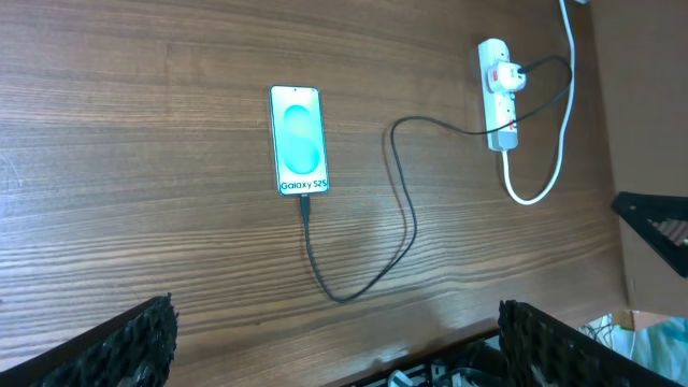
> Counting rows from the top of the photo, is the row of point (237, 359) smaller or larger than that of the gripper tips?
larger
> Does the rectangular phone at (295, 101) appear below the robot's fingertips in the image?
no
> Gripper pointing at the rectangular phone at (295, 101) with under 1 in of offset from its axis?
no
